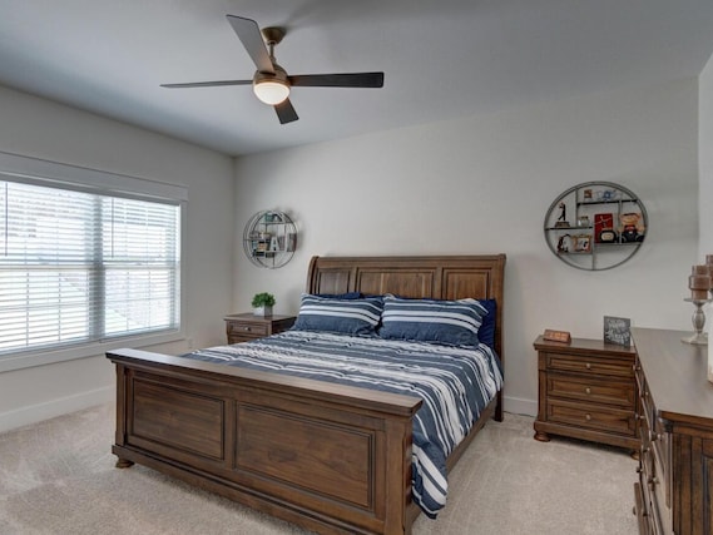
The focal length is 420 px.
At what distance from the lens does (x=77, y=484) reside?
2384 millimetres

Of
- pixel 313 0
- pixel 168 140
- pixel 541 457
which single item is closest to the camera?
pixel 313 0

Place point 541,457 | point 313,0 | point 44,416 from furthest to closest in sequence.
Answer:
point 44,416 > point 541,457 > point 313,0

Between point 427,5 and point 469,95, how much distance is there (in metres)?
1.28

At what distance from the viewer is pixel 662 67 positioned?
2946 millimetres

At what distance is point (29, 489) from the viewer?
7.61 feet

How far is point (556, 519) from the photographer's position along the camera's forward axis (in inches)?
85.9

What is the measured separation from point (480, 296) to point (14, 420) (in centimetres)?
387

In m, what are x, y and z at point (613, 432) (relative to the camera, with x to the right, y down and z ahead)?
(1.74, 1.12, 2.94)

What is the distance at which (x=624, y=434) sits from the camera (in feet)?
9.54

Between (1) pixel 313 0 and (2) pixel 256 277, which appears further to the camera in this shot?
(2) pixel 256 277

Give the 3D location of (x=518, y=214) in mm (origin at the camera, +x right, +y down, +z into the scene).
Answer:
(1382, -452, 3688)

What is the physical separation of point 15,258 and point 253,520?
281cm

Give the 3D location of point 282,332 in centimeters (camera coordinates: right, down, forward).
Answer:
(-71, 62, 397)

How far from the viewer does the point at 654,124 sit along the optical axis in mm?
3233

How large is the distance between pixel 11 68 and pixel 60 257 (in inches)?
58.2

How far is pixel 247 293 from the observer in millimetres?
5182

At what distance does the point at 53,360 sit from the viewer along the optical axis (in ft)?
11.3

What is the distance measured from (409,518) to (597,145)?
309cm

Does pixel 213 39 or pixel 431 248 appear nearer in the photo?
pixel 213 39

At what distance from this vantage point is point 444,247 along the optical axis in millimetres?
3990

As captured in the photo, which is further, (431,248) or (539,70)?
(431,248)

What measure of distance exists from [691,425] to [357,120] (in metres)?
3.49
